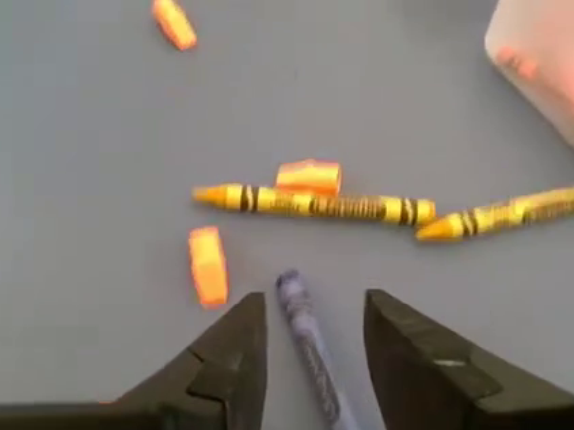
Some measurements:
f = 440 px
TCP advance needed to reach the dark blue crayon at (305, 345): 1.2 in
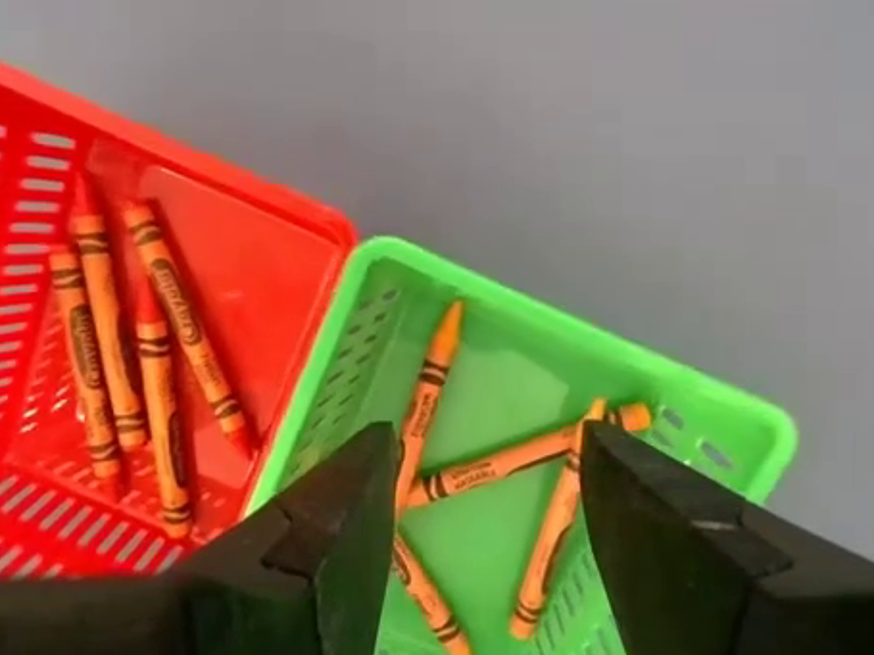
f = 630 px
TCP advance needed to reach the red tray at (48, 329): 4.1 in
